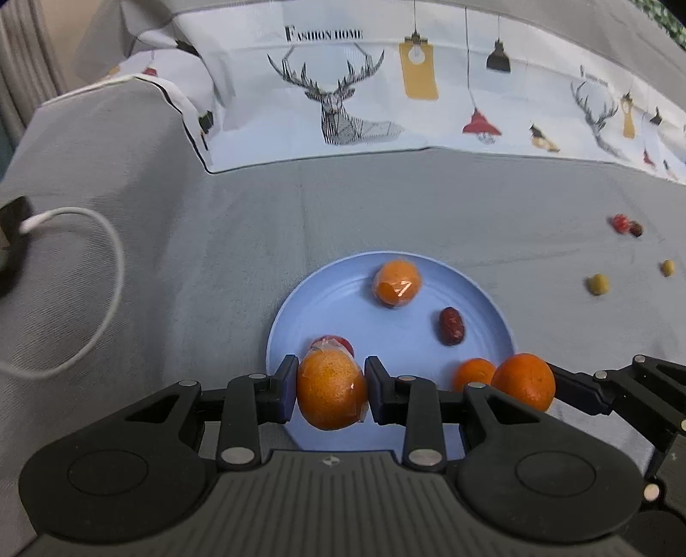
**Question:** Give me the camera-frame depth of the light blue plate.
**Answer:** Around 26.7 cm

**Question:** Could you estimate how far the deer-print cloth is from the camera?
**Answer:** Around 43.9 cm

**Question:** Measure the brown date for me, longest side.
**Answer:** Around 3.2 cm

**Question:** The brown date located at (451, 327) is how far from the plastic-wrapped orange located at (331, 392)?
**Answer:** Around 16.2 cm

